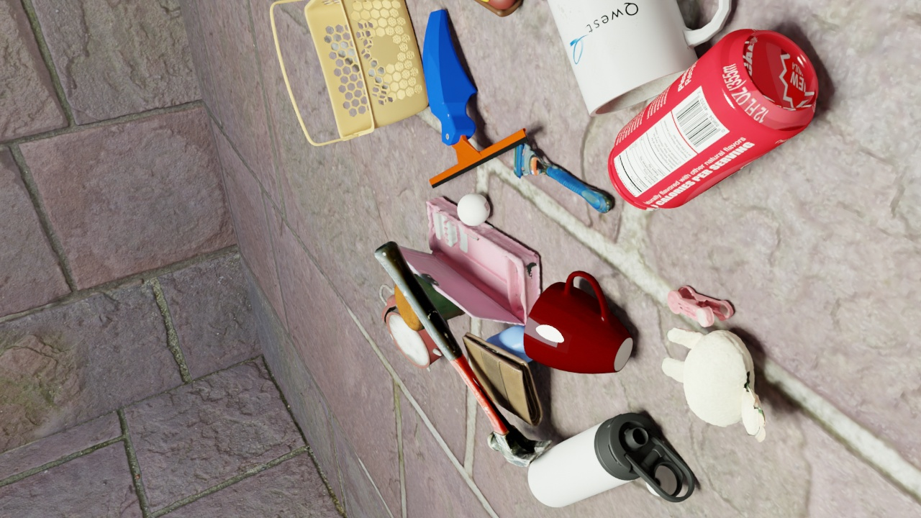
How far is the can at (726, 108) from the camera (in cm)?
45.2
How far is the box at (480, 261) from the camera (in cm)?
83.5
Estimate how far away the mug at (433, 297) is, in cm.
99.1
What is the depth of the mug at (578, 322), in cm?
65.3
